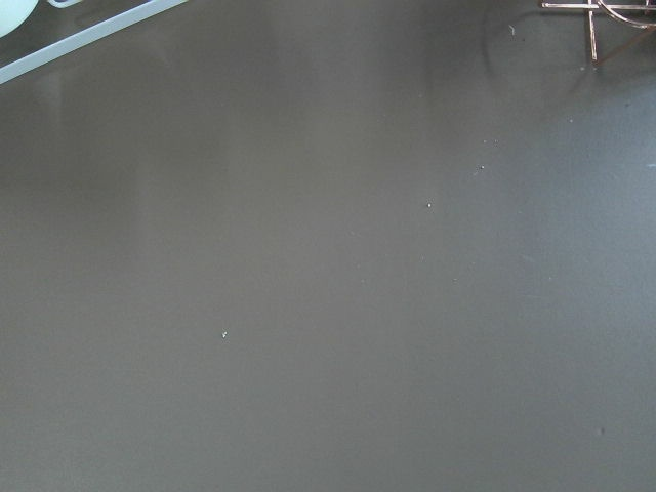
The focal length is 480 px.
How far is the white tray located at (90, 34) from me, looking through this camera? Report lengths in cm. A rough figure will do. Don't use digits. Thirty-three centimetres.
